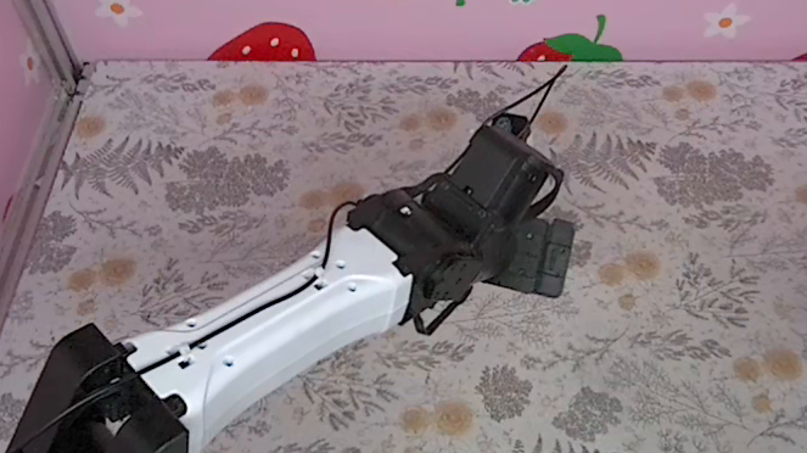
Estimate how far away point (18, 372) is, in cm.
95.1
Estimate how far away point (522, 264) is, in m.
0.759
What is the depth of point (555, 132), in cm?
116.7
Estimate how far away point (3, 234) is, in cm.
111.2
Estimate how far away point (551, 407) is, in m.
0.924
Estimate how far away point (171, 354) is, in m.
0.480
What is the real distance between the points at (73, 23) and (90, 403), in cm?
83.6
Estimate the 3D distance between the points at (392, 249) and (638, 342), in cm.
48.5
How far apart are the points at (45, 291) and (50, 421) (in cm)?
60.1
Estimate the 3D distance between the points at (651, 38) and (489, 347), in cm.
51.9
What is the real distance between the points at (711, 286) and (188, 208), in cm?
62.9
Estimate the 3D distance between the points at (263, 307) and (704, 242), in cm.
67.3
